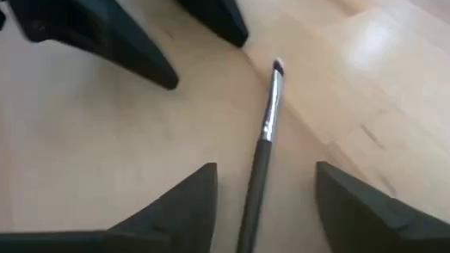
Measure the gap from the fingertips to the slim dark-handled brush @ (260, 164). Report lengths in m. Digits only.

0.010

